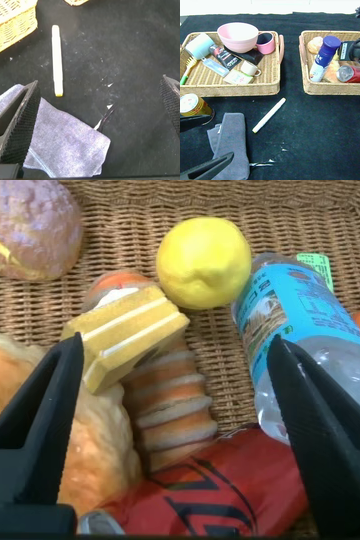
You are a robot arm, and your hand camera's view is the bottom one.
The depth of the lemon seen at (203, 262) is 20 cm.
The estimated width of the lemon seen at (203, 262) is 6 cm.
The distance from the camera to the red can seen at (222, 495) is 14 cm.
